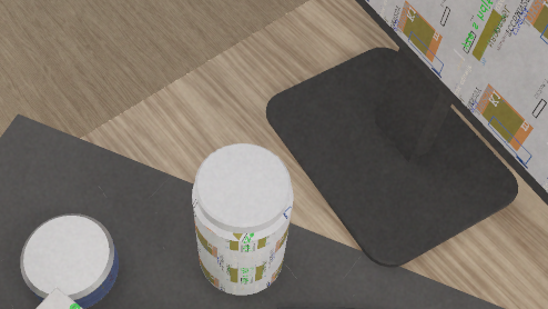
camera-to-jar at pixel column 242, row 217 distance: 467 millimetres.
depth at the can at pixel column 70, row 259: 554 millimetres.
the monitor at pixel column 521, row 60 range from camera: 450 millimetres.
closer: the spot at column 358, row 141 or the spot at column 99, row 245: The spot at column 99, row 245.
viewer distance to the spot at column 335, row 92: 697 millimetres.
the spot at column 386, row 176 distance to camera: 646 millimetres.
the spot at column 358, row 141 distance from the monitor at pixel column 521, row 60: 235 millimetres.
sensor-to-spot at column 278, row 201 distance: 475 millimetres.
